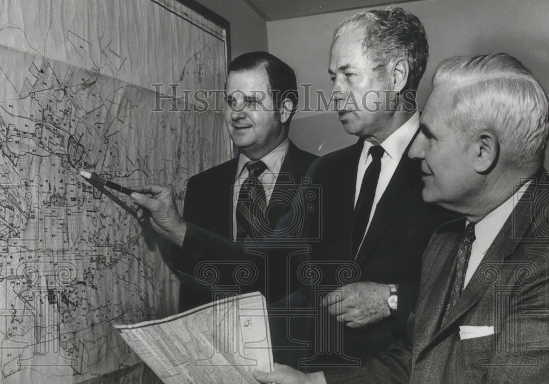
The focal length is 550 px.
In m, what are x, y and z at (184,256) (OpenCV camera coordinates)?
(-0.39, 0.28, 2.36)

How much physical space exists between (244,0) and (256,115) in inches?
20.8

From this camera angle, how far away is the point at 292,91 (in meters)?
2.29

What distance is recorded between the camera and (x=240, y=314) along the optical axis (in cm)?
227

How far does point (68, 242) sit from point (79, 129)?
0.48 m

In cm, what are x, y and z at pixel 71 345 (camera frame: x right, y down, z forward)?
(-85, 64, 229)

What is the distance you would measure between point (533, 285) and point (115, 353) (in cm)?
169

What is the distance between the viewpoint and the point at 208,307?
2.29 m

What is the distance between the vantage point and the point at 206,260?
2332 mm

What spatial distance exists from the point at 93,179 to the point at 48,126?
0.28 meters

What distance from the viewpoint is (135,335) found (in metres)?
2.27

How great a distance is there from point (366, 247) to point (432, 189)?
0.34m

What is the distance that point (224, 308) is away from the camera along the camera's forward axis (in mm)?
2267

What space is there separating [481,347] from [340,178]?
0.83m

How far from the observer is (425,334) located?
1.99m

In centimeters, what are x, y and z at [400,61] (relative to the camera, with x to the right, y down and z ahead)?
(50, -52, 218)

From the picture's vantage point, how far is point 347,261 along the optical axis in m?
2.21

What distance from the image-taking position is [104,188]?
2.37 m
